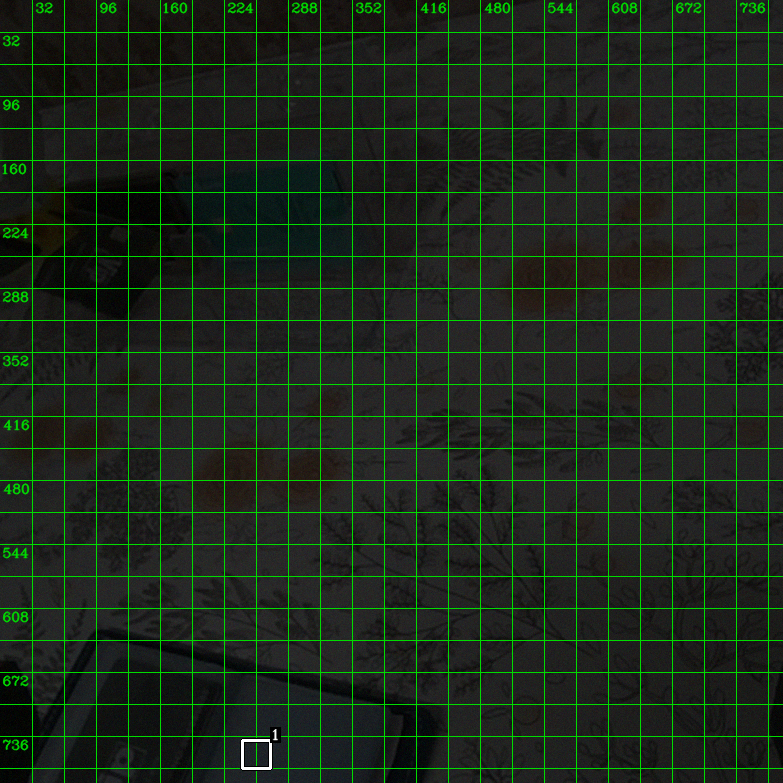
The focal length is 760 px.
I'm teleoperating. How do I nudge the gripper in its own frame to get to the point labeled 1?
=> It's 0.047 meters to the left, 0.140 meters down and 0.109 meters forward.
